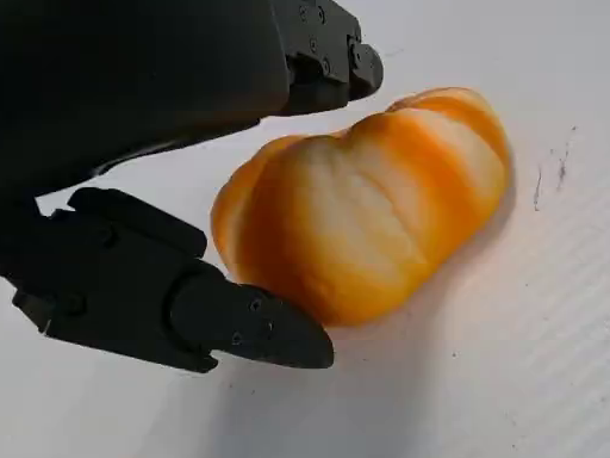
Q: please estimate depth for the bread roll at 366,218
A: 13.8 cm
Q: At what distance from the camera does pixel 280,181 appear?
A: 14.0 cm
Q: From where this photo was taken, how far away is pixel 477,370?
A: 13.2 cm
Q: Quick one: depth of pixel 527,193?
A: 16.5 cm
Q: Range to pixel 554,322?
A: 13.0 cm
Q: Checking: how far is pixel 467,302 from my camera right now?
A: 14.8 cm
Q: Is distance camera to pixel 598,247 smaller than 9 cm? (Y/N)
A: N
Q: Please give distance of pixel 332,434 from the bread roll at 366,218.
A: 6.6 cm
